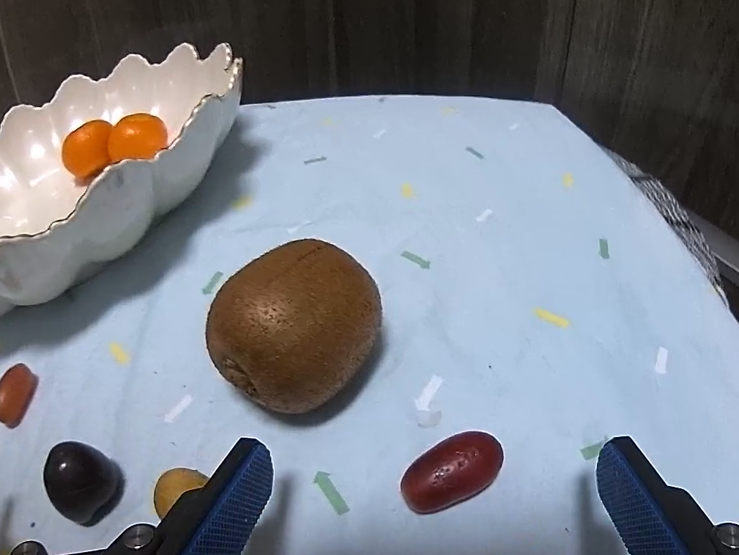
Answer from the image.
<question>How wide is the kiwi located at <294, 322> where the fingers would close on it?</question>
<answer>5.7 cm</answer>
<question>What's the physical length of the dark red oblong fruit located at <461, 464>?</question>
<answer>3.3 cm</answer>
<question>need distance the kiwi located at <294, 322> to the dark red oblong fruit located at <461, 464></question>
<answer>6.3 cm</answer>
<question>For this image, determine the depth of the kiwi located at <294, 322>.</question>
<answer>12.6 cm</answer>
